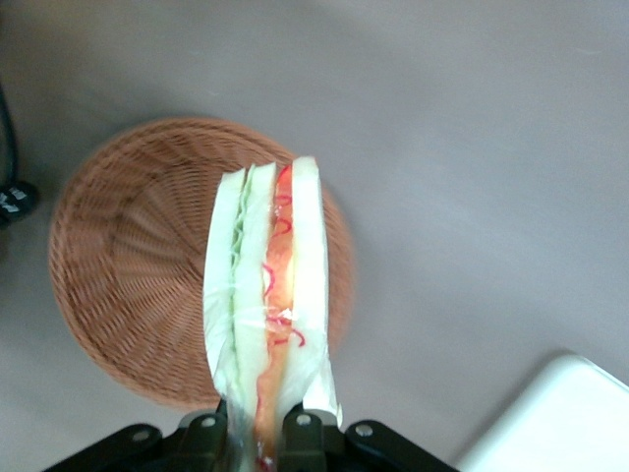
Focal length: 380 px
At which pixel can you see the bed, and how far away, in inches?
Not in frame

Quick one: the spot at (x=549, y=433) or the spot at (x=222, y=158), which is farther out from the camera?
The spot at (x=549, y=433)

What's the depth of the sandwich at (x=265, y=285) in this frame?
Approx. 5.6in

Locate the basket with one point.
(x=129, y=276)

